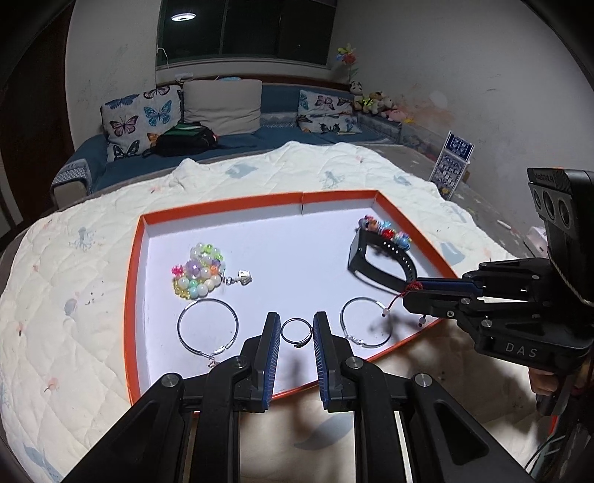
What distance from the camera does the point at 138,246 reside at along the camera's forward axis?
0.173 m

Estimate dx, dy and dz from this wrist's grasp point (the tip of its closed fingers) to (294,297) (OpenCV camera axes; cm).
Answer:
(-0.3, -0.2, 6.1)

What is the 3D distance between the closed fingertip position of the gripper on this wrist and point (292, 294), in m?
0.063

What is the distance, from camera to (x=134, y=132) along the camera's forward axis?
104.7 centimetres

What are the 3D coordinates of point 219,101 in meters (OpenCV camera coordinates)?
(-0.570, -1.133, 1.297)

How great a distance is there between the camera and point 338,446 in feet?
0.366

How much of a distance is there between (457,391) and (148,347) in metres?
0.260

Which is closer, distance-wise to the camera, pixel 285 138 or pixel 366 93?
pixel 285 138

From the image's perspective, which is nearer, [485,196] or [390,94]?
[485,196]

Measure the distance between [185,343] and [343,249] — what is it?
0.585 ft

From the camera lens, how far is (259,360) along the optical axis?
0.266ft

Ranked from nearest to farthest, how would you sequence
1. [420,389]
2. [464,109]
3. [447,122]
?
[420,389], [464,109], [447,122]

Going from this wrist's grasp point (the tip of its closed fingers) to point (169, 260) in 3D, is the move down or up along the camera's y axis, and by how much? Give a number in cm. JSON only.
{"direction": "up", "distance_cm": 3.3}

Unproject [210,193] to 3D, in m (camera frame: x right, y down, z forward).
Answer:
(-0.118, -0.088, 0.283)

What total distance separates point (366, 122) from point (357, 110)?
191mm

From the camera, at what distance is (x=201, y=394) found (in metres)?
0.065

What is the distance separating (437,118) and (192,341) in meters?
2.228

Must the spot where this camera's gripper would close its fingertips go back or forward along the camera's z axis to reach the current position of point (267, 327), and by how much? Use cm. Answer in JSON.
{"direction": "back", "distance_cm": 2.4}

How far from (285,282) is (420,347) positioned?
0.450 feet

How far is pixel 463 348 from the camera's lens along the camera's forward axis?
171 mm

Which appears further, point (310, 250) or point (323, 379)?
point (310, 250)

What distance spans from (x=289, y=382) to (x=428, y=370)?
12.0cm

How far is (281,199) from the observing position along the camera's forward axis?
252 mm

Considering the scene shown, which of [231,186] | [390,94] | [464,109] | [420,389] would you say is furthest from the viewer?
[390,94]

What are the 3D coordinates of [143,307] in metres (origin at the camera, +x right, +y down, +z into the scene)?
(-0.129, 0.041, 0.156)

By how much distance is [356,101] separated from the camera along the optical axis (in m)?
1.887

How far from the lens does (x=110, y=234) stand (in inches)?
8.17
